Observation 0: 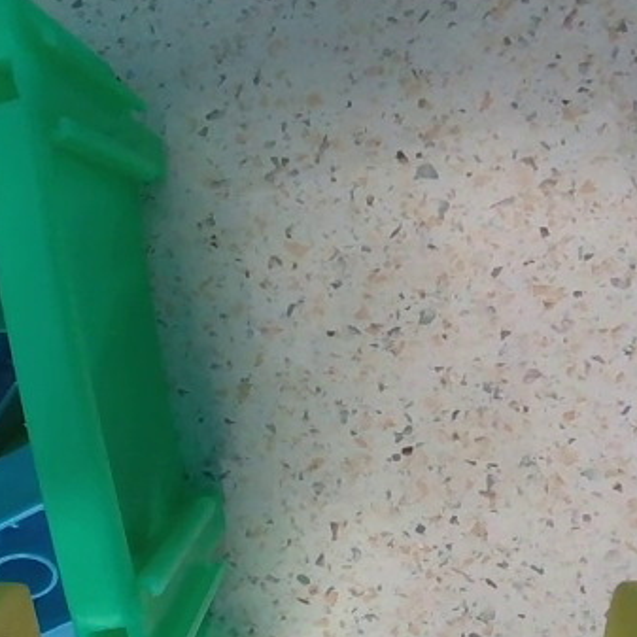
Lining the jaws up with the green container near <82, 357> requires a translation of 3.6 centimetres to the left and 2.0 centimetres up.
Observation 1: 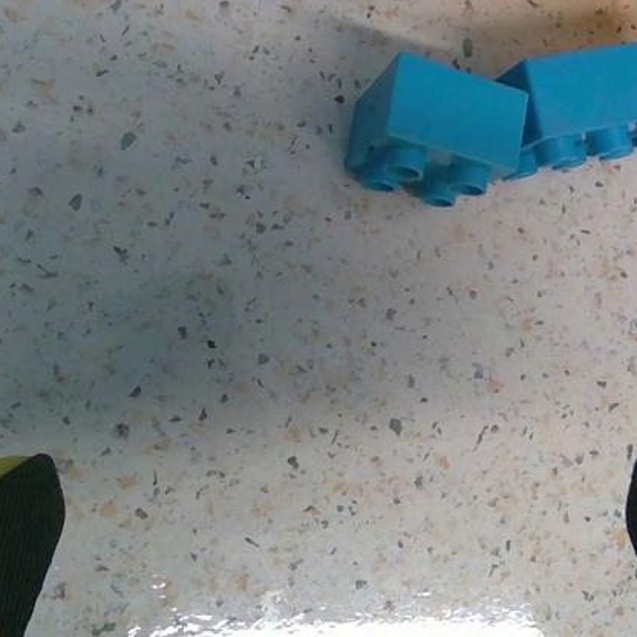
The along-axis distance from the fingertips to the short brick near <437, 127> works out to 6.1 centimetres.
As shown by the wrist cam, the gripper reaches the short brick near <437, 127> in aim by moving up.
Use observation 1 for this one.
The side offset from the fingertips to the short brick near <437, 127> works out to 1.9 centimetres to the right.
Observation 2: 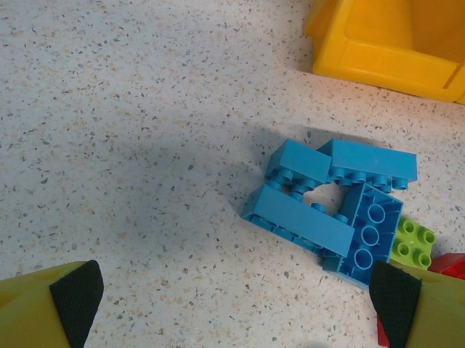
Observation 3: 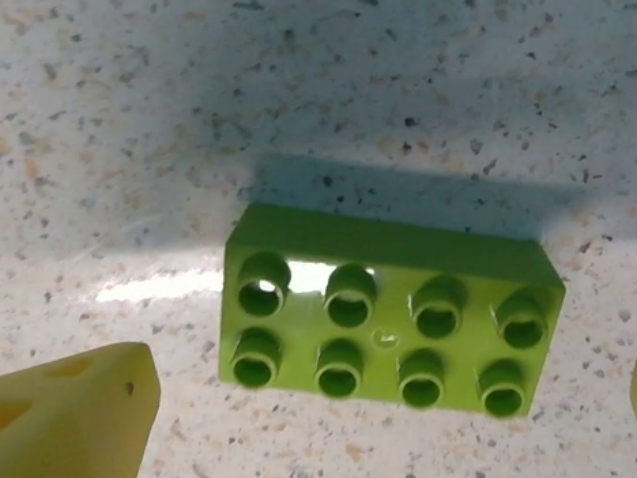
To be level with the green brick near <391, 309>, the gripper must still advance 1.0 centimetres.
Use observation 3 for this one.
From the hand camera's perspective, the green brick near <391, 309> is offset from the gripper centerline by 0.5 centimetres up.
